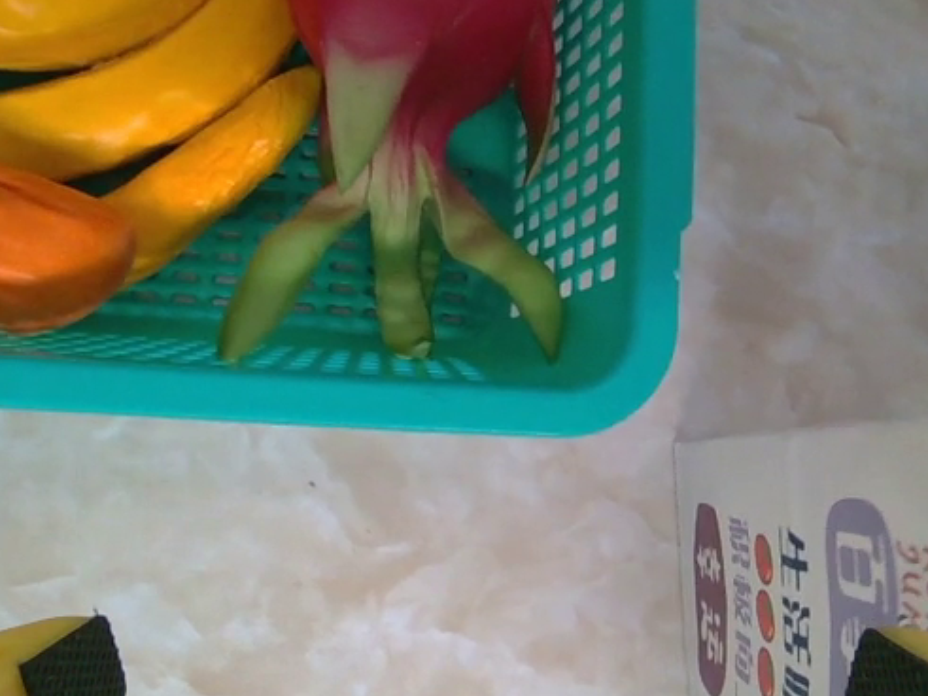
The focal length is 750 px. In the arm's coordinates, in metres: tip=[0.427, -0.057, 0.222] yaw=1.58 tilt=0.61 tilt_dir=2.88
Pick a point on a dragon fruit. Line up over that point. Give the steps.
Dragon fruit: at (418, 25)
Where the gripper would land: (385, 542)
Error right in the picture ≈ 0.000 m
Error up in the picture ≈ 0.158 m
Picture right, in the arm's axes = (cos(yaw), sin(yaw)) = (cos(1.58), sin(1.58)) = (-0.009, 1.000)
Picture up, in the arm's axes = (-sin(yaw), cos(yaw)) = (-1.000, -0.009)
Move = error right × picture right + error up × picture up = 0.000 × (-0.009, 1.000) + 0.158 × (-1.000, -0.009) = (-0.158, -0.001) m
Goal = tip + move = (0.427, -0.057) + (-0.158, -0.001) = (0.269, -0.058) m
Distance to move = √((-0.158)² + (-0.001)²) = 0.158 m
Lined up to begin with (within 0.02 m)? 0.158 ≥ 0.02, so no
